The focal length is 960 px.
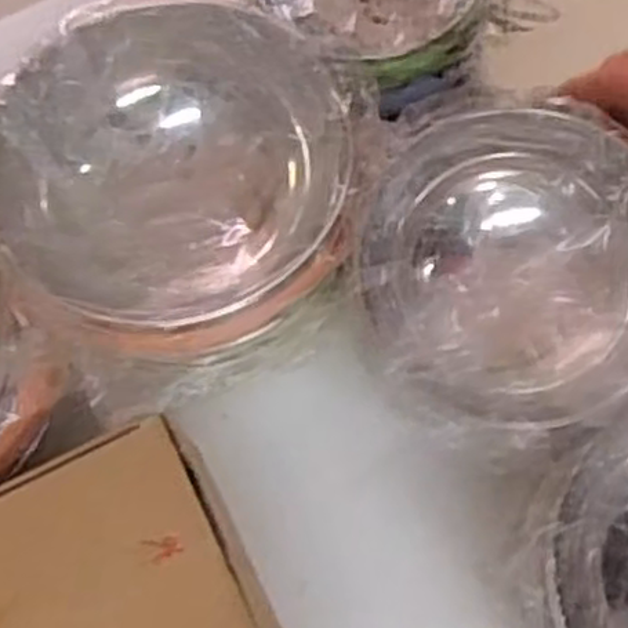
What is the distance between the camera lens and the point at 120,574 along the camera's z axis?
44.5cm

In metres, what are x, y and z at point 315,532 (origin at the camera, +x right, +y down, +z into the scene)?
(0.002, 0.125, 0.561)

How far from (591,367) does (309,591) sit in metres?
0.217

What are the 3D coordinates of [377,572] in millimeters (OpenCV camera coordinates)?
(37, 147, 556)

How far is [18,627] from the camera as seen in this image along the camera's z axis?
434mm

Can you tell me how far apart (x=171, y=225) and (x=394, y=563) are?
23.9cm

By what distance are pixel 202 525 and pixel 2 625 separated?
93 millimetres

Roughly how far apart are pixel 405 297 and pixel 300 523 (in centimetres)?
17.5

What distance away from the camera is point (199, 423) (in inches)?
22.81

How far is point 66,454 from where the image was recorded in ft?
1.496

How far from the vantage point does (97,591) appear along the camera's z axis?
0.442 metres

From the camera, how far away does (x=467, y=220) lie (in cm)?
46.9

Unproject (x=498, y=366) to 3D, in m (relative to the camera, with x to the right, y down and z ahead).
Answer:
(0.088, 0.025, 0.450)

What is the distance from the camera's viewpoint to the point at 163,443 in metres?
0.459

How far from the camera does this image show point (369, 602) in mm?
551

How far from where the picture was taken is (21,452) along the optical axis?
1.488ft

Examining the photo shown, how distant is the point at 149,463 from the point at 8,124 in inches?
6.55
